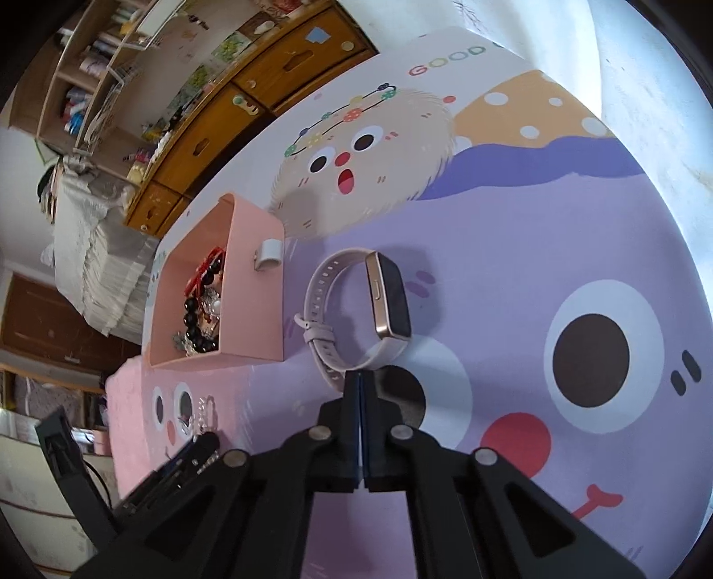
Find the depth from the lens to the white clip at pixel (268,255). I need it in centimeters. 16.2
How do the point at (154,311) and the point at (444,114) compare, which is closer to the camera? point at (444,114)
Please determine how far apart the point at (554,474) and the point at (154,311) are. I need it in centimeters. 35.8
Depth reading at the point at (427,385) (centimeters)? 12.2
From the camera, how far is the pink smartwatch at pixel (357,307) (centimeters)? 15.4
